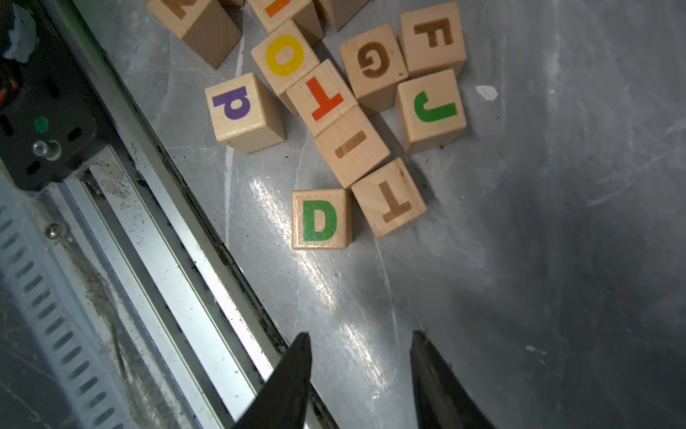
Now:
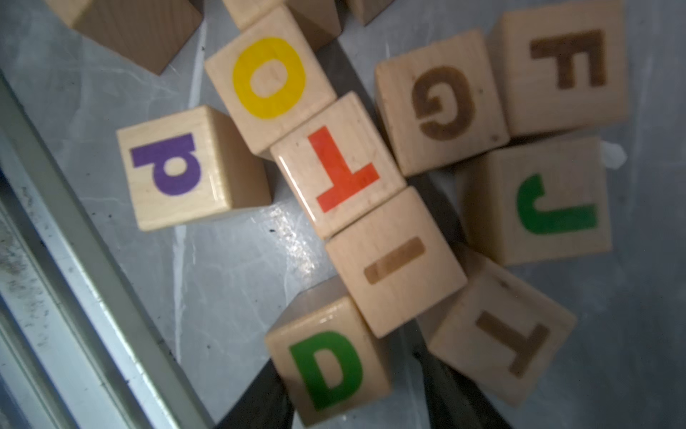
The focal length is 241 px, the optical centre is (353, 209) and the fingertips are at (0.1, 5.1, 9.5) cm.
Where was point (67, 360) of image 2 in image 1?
[156, 251]
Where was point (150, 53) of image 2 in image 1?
[214, 54]
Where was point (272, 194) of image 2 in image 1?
[286, 134]
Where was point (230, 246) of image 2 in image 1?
[260, 169]
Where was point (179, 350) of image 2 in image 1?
[228, 240]
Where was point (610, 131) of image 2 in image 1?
[484, 79]
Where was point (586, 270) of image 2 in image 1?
[481, 163]
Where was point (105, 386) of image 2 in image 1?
[180, 267]
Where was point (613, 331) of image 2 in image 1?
[502, 200]
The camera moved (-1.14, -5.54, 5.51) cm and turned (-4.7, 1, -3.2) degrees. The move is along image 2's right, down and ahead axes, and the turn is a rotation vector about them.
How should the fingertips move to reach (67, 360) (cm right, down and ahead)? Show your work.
Same point in image 1: (156, 251)
Lens distortion: small
Without the rotation = (156, 251) rotated by (4.7, -1, 3.2) degrees = (149, 220)
Parallax in y = 220 - 360 = -140 px
Pixels from centre = 220 - 209 = 11 px
Depth = (focal length * move down - pixels from centre * move ahead) / parallax = (241 * (-5.54) - 11 * 5.51) / (-140) = (-1335.14 - 60.61) / (-140) = -1395.75 / (-140) = 10.0 cm
Right of the camera ≈ -11.9 cm
Down from the camera ≈ 5.9 cm
Offset = (right, down, depth) - fingertips = (-11.9, 5.9, 10.0) - (0.1, 5.1, 9.5) = (-12.0, 0.8, 0.5) cm
Between the fingers? no
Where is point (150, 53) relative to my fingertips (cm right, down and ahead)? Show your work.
Same point in image 1: (214, 54)
Lens distortion: small
Without the rotation = (214, 54) rotated by (4.7, -1, 3.2) degrees = (210, 14)
Parallax in x = 210 - 150 = 60 px
Pixels from centre = 210 - 353 = -143 px
Depth = (focal length * move right - pixels from centre * move ahead) / parallax = (241 * (-1.14) - (-143) * 5.51) / 60 = (-274.74 - (-787.93)) / 60 = 513.19 / 60 = 8.6 cm
Right of the camera ≈ -7.3 cm
Down from the camera ≈ -5.2 cm
Offset = (right, down, depth) - fingertips = (-7.3, -5.2, 8.6) - (0.1, 5.1, 9.5) = (-7.4, -10.3, -0.9) cm
Between the fingers? no
